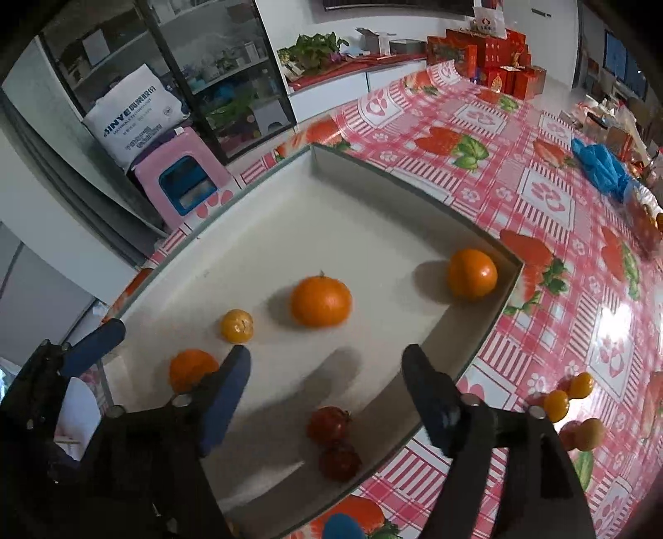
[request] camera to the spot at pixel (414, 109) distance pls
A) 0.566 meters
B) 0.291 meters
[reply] B) 0.291 meters
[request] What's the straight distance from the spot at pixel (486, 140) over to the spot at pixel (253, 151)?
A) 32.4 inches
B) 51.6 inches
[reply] B) 51.6 inches
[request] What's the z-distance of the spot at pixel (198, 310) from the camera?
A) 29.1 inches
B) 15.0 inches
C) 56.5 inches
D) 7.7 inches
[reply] D) 7.7 inches
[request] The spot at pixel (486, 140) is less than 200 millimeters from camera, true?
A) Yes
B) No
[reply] B) No
